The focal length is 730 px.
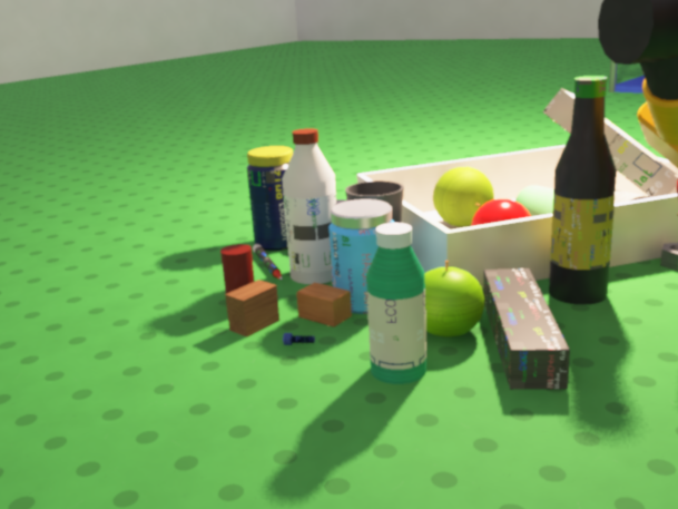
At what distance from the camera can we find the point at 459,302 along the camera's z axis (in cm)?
69.2

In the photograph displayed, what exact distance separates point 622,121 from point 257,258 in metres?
1.07

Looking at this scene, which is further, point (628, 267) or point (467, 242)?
point (628, 267)

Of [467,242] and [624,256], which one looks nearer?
[467,242]

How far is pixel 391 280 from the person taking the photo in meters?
0.61

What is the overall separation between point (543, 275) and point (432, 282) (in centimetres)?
20.8

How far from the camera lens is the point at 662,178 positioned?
35.72 inches

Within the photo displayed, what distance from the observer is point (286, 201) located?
0.86 meters

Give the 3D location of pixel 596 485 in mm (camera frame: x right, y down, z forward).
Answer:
(176, 158, 510)

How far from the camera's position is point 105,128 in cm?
206.3

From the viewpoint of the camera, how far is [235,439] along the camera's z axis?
0.58 metres

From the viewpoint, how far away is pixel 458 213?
1.00 m

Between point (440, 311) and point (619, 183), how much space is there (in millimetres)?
565

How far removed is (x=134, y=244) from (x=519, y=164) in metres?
0.60

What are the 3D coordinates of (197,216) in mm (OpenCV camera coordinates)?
(-231, -62, 1173)

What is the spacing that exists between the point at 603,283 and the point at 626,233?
118 millimetres

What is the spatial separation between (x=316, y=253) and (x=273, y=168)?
0.15 meters

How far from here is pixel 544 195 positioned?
93.2 cm

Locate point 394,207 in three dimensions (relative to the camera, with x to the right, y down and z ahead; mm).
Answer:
(63, -54, 839)

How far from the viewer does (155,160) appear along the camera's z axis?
1.60m
